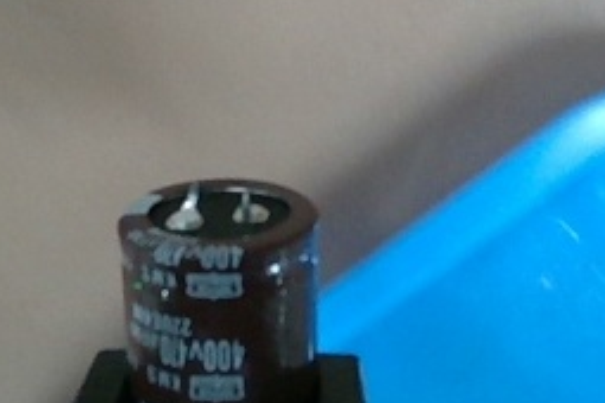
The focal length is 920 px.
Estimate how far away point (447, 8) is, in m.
0.25
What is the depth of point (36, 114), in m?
0.26
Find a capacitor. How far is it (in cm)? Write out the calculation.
Pixel: (214, 344)
Edges: (126, 352), (314, 352)
Apparent size = 314 − 126 = 188 px
True size ≈ 2.8 cm
Depth = focal length × true size / apparent size = 920 × 2.8 / 188 = 13.7 cm
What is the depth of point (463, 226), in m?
0.23
